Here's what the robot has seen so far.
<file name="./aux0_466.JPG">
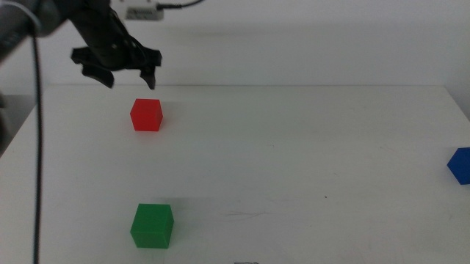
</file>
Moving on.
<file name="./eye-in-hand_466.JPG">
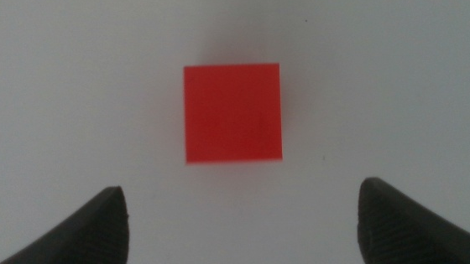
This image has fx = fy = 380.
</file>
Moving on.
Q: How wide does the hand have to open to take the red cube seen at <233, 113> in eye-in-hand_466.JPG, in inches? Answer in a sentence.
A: The breadth of the red cube seen at <233, 113> in eye-in-hand_466.JPG is about 2 inches.
